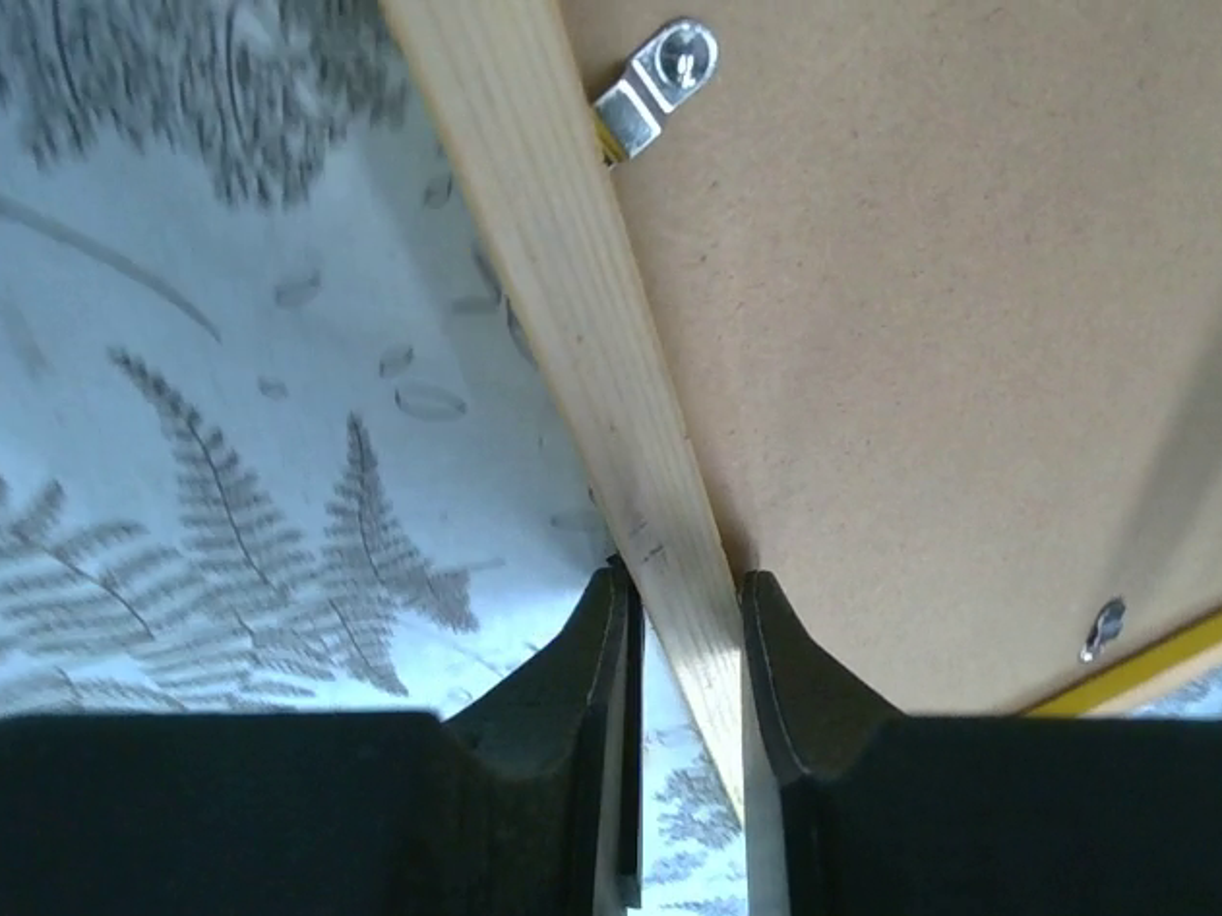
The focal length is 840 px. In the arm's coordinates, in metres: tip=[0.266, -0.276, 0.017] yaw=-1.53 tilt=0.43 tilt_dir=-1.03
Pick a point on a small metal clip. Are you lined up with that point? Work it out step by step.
Small metal clip: pixel (671, 66)
Spot straight below the gripper: (695, 578)
Error right in the image ≈ -0.002 m
Error up in the image ≈ 0.084 m
Image right, in the arm's axes = (cos(yaw), sin(yaw)) = (cos(-1.53), sin(-1.53)) = (0.041, -0.999)
Image up, in the arm's axes = (-sin(yaw), cos(yaw)) = (0.999, 0.041)
Move = error right × image right + error up × image up = -0.002 × (0.041, -0.999) + 0.084 × (0.999, 0.041) = (0.084, 0.005) m
Target = tip + move = (0.266, -0.276) + (0.084, 0.005) = (0.350, -0.271) m
Distance to move = √(0.084² + 0.005²) = 0.084 m
Lined up (within 0.02 m)? 0.084 ≥ 0.02, so no
